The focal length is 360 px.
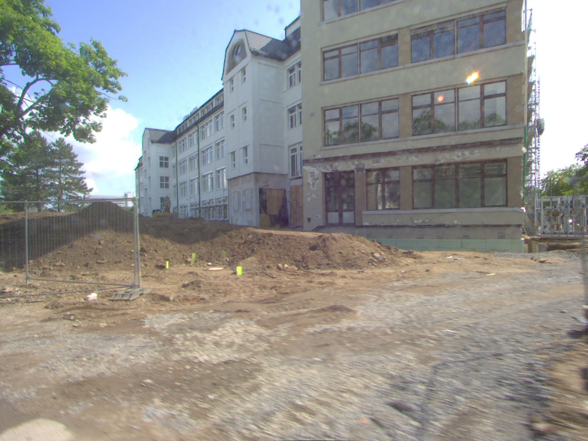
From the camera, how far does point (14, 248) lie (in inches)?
588

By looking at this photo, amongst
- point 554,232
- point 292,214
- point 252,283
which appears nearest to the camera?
point 252,283

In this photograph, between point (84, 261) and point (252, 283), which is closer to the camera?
point (252, 283)

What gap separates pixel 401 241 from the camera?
21.7 metres

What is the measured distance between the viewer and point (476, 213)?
19.6 meters

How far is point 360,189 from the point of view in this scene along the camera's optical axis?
75.7 feet

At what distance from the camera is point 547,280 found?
9.05m

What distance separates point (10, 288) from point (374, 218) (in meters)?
18.2

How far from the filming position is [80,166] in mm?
69780

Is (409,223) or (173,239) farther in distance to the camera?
(409,223)

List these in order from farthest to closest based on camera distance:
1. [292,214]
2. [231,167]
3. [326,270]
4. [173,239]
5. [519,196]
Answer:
1. [231,167]
2. [292,214]
3. [519,196]
4. [173,239]
5. [326,270]

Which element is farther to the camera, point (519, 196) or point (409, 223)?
point (409, 223)

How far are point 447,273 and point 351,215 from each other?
43.1 ft

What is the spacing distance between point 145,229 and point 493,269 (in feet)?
41.2

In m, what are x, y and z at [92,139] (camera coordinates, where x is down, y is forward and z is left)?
(-2.96, 14.31, 7.68)

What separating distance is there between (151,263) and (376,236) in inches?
565

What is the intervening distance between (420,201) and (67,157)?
6532cm

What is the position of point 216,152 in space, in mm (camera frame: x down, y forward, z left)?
(-9677, 54595, 11444)

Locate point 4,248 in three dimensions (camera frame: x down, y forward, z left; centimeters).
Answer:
(117, 1651, 1261)

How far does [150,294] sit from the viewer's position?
7.63 metres

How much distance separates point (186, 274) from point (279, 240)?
387 cm

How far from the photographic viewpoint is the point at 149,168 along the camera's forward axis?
75.3 metres

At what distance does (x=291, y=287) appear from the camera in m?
8.46
